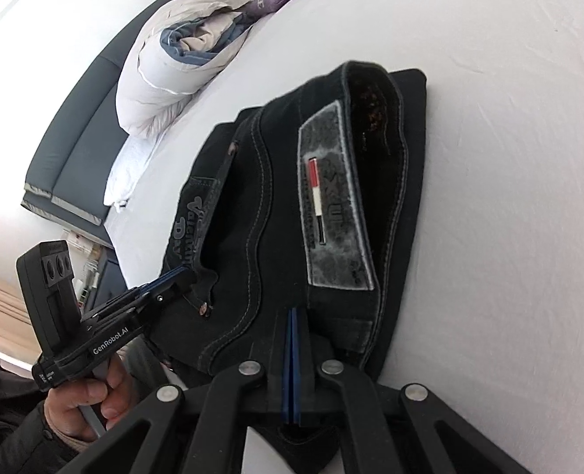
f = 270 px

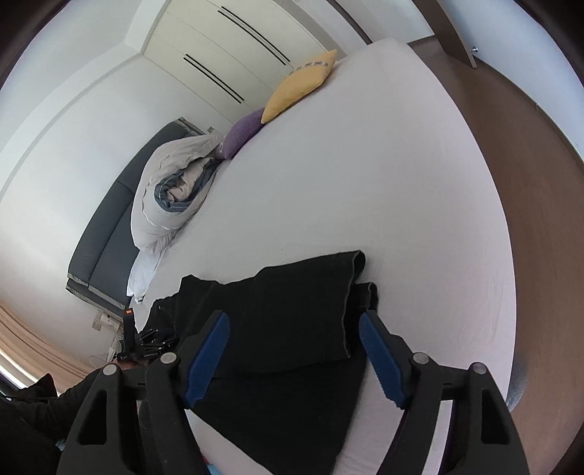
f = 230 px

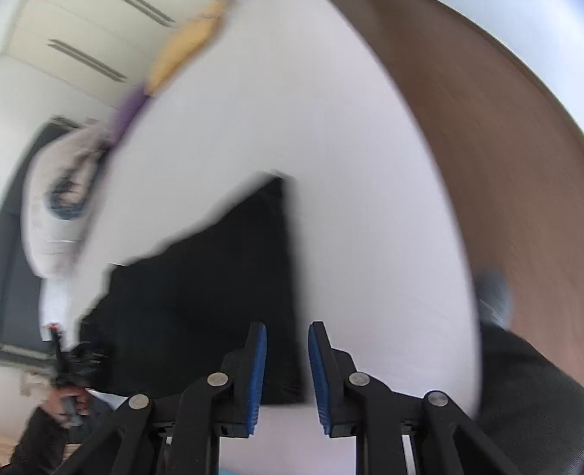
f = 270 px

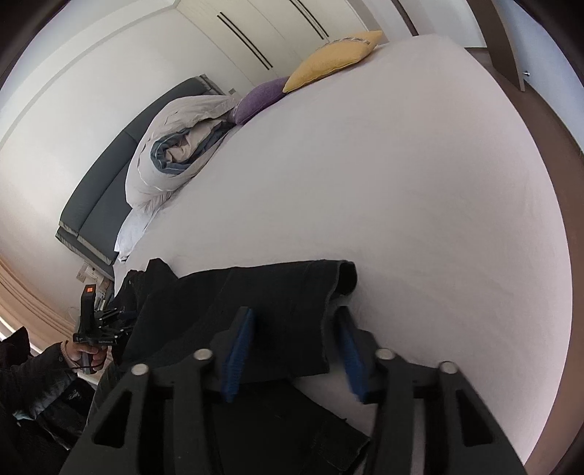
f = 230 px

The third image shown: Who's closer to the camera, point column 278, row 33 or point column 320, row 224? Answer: Point column 320, row 224
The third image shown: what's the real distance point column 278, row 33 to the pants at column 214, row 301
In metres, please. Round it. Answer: 0.56 meters
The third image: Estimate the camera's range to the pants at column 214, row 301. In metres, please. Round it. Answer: 0.25 meters
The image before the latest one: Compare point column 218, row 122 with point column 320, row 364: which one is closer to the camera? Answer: Point column 320, row 364
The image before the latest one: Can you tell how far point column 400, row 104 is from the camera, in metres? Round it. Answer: 0.23 meters
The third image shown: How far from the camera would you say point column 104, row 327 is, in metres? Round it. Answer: 0.42 meters
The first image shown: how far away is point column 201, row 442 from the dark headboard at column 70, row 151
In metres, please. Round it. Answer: 1.66 meters
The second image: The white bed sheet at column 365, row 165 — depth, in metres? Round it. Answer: 0.30 meters
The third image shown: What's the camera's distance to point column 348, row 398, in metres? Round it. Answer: 0.07 meters
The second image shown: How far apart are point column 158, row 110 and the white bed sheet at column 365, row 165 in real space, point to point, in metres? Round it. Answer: 2.46 meters
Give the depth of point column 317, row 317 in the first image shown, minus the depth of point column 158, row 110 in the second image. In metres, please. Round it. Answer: -1.59 meters
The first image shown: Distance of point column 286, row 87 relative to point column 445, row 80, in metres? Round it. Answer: 0.23 meters
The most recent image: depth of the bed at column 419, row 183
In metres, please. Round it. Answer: 0.17 meters
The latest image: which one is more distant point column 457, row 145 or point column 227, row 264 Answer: Point column 227, row 264
